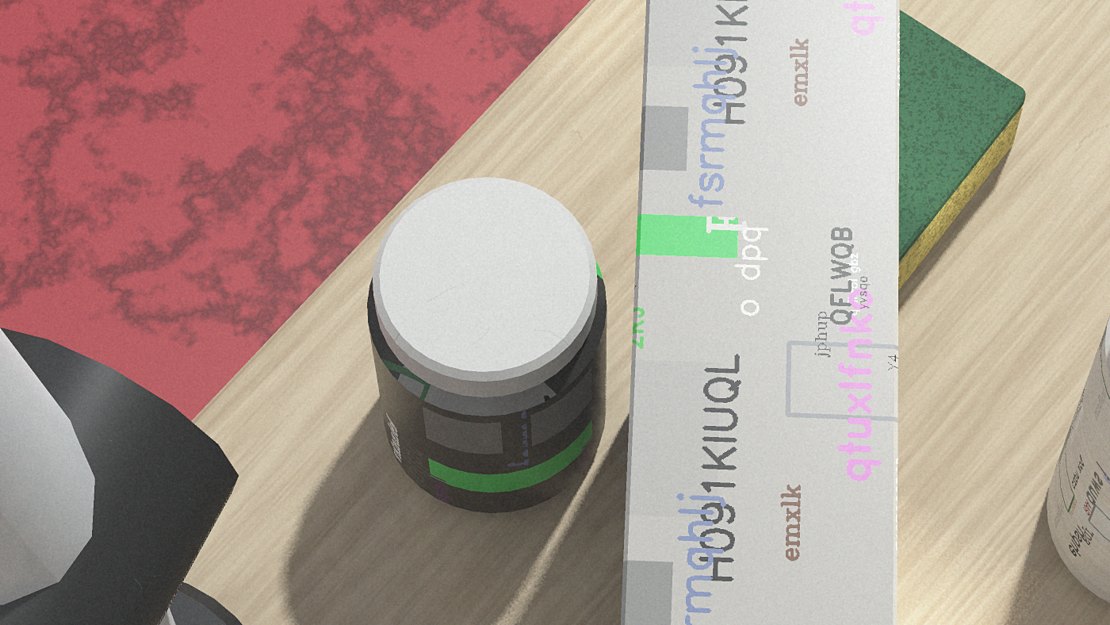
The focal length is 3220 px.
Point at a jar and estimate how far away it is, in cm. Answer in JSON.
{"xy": [489, 344], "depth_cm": 86.6}
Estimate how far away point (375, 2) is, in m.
1.716
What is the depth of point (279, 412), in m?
0.969
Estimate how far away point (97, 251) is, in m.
1.659
